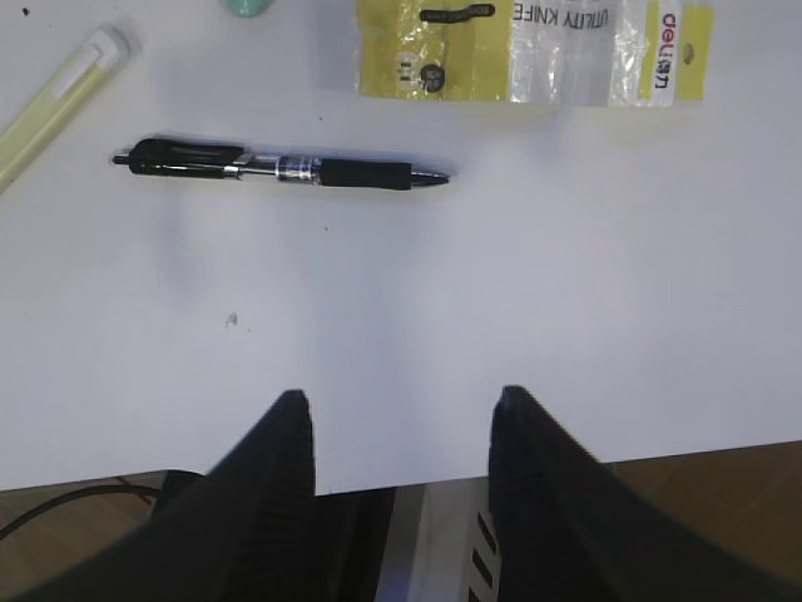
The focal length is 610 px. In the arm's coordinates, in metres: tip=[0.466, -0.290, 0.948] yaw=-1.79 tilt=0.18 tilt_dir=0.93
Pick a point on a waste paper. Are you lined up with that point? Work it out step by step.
Waste paper: pixel (539, 52)
Spot straight below the gripper: (450, 214)
Offset right in the picture ≈ 0.032 m
Offset up in the picture ≈ 0.065 m
Picture right, in the arm's axes = (cos(yaw), sin(yaw)) = (cos(-1.79), sin(-1.79)) = (-0.217, -0.976)
Picture up, in the arm's axes = (-sin(yaw), cos(yaw)) = (0.976, -0.217)
Move = offset right × picture right + offset up × picture up = 0.032 × (-0.217, -0.976) + 0.065 × (0.976, -0.217) = (0.056, -0.045) m
Target = tip + move = (0.466, -0.290) + (0.056, -0.045) = (0.522, -0.335) m
Length of the move = √(0.056² + (-0.045)²) = 0.072 m
Lined up (within 0.02 m)? 0.072 ≥ 0.02, so no
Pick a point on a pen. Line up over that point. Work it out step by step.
Pen: pixel (282, 167)
Spot straight below the gripper: (450, 214)
Offset right in the picture ≈ -0.071 m
Offset up in the picture ≈ 0.020 m
Picture right, in the arm's axes = (cos(yaw), sin(yaw)) = (cos(-1.79), sin(-1.79)) = (-0.217, -0.976)
Picture up, in the arm's axes = (-sin(yaw), cos(yaw)) = (0.976, -0.217)
Move = offset right × picture right + offset up × picture up = -0.071 × (-0.217, -0.976) + 0.020 × (0.976, -0.217) = (0.035, 0.065) m
Target = tip + move = (0.466, -0.290) + (0.035, 0.065) = (0.501, -0.225) m
Length of the move = √(0.035² + 0.065²) = 0.074 m
Lined up before moving (within 0.02 m)? 0.074 ≥ 0.02, so no
